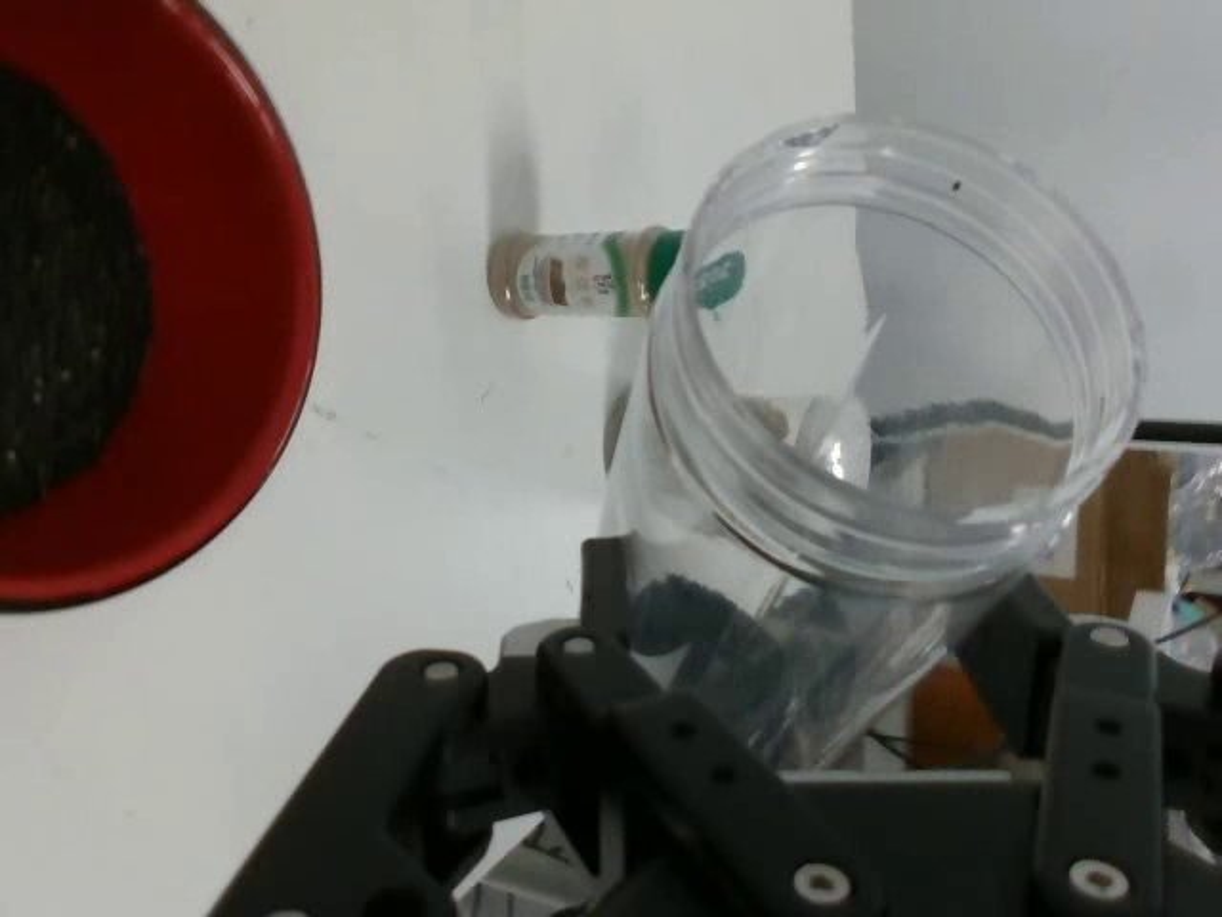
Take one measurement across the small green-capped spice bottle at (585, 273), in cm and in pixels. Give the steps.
Physical span ~ 3.2 cm
Endpoints: (584, 233), (586, 313)
Span in the image = sqrt((586 - 584)**2 + (313 - 233)**2) = 80 px
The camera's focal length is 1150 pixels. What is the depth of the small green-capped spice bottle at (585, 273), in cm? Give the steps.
Distance from the camera = focal length * physical span / span in the image = 1150 * 3.2 / 80 = 46.0 cm
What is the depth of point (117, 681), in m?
0.345
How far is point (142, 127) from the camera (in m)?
0.306
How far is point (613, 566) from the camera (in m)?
0.175
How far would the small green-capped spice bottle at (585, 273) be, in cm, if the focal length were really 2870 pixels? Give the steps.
Distance from the camera = focal length * physical span / span in the image = 2870 * 3.2 / 80 = 114.8 cm
